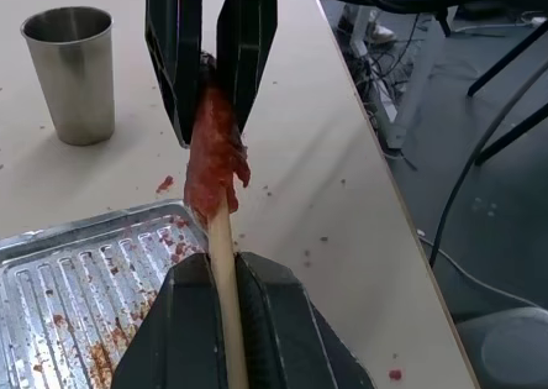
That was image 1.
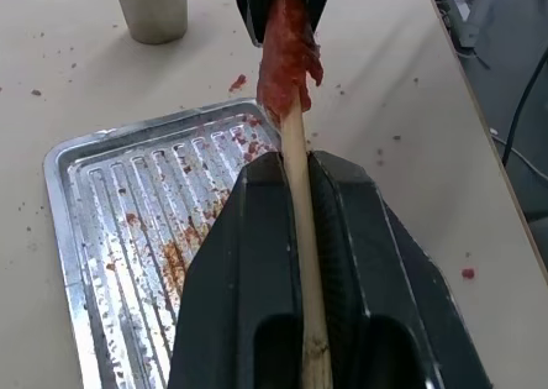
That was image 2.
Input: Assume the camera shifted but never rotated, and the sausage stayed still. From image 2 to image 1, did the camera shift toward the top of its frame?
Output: yes
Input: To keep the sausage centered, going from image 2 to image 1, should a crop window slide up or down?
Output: down
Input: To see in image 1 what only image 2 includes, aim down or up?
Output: down
